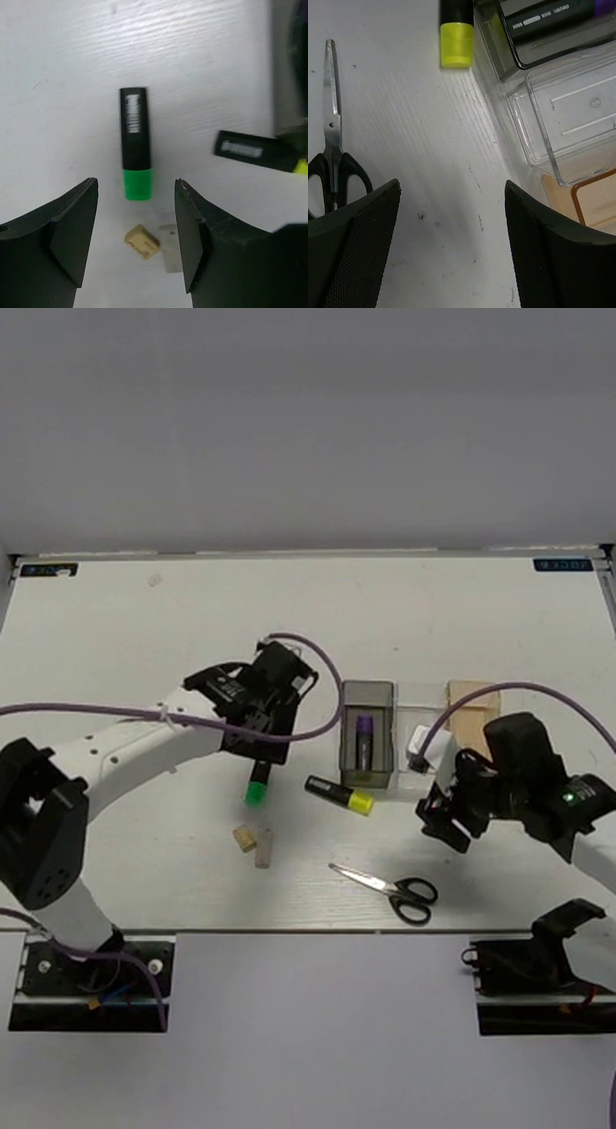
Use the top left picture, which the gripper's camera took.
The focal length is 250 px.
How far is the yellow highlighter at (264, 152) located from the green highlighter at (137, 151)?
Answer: About 0.112 m.
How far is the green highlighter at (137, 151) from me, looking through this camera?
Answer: About 0.225 m.
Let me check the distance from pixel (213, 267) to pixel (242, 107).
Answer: About 0.185 m.
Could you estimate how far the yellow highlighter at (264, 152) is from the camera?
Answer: About 0.223 m.
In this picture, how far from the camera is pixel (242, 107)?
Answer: About 0.225 m.
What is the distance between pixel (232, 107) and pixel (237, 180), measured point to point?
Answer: About 0.071 m.
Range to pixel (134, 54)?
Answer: About 0.214 m.
